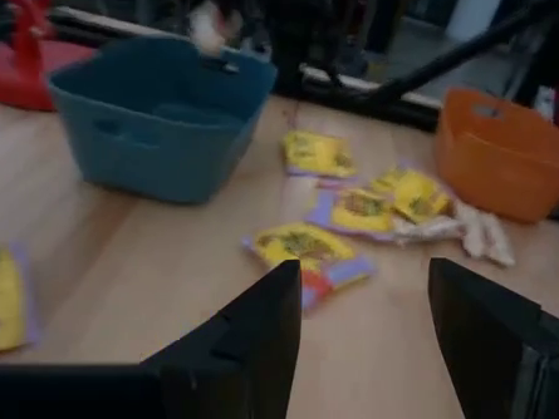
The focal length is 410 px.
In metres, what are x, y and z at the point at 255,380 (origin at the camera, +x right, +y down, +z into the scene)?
(-0.004, 0.027, 0.064)

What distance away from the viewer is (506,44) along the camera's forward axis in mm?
549

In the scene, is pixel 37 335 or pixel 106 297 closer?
pixel 37 335

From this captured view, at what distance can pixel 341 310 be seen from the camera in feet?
0.92

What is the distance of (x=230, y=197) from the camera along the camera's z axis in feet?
1.21

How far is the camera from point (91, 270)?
0.27m

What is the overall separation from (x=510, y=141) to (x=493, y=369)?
1.855ft

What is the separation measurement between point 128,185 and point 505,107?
49.1 centimetres

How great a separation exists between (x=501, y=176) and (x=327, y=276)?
0.23m

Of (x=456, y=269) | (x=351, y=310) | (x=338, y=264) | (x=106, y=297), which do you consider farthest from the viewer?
(x=338, y=264)

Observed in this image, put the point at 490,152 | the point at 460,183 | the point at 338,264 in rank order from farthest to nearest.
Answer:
the point at 460,183 > the point at 490,152 > the point at 338,264

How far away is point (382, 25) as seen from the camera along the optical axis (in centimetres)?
372.1

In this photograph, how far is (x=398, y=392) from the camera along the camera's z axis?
236 millimetres

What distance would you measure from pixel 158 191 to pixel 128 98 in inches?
5.62

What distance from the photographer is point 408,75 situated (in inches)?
22.18

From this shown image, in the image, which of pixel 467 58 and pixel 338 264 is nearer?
pixel 338 264

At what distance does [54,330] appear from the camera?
23.5 cm

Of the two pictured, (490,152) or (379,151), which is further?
(379,151)

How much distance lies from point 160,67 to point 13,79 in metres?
0.14

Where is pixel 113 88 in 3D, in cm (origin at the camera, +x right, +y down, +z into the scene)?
(-15.2, -11.2, 39.3)

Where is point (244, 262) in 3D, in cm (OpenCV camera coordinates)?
(-2.5, 3.9, 30.4)

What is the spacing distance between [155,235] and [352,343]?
16.3 cm

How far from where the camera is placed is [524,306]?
0.07m
